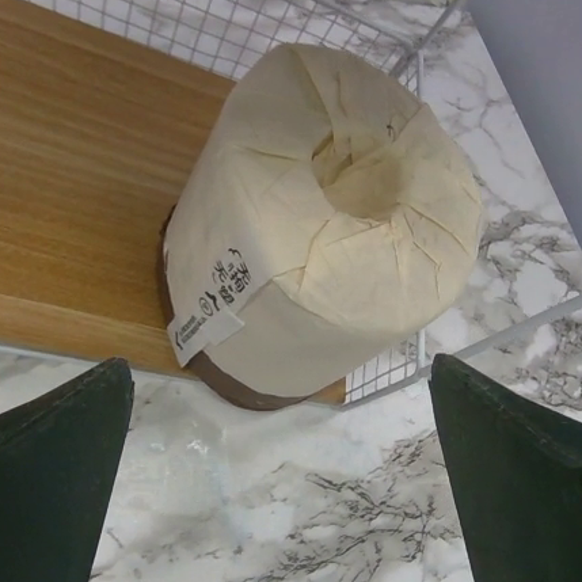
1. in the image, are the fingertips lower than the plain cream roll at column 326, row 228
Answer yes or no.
Yes
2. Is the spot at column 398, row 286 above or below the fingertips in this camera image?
Above
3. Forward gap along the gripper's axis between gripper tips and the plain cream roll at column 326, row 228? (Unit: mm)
Roughly 47 millimeters
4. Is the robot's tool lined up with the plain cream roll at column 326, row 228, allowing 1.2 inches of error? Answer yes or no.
Yes
